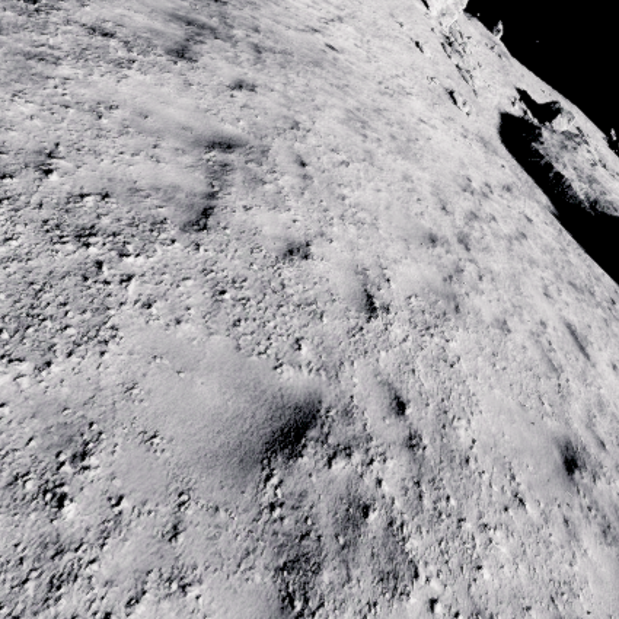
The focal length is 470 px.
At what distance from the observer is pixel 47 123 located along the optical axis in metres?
4.34

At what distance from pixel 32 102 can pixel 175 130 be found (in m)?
1.63

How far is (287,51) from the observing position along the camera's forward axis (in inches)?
433

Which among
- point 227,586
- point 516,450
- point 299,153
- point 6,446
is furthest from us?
point 299,153

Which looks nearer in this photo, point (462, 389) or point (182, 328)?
point (182, 328)

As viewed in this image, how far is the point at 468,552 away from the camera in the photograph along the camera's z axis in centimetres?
372

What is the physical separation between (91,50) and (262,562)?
618 centimetres

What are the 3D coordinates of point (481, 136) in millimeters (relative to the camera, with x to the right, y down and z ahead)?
(8951, -9158, 25163)

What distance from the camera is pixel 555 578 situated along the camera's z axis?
4.15 m

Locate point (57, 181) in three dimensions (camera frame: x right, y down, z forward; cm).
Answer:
(-222, -113, 392)

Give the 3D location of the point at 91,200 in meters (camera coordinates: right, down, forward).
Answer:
(-1.95, -0.98, 4.01)

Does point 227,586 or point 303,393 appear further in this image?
point 303,393

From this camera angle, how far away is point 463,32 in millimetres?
36901

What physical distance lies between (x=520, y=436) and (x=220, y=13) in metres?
9.87

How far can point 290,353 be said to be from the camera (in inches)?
164

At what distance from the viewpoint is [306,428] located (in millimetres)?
3657

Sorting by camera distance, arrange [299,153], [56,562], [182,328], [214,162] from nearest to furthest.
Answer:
[56,562] → [182,328] → [214,162] → [299,153]

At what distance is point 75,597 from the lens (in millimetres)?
2127

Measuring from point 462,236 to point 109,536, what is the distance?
8.96 m

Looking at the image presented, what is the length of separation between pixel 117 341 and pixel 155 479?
1.04m

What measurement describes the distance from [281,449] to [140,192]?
2.82 m

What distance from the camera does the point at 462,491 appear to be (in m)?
4.19

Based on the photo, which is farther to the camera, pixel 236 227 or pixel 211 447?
pixel 236 227
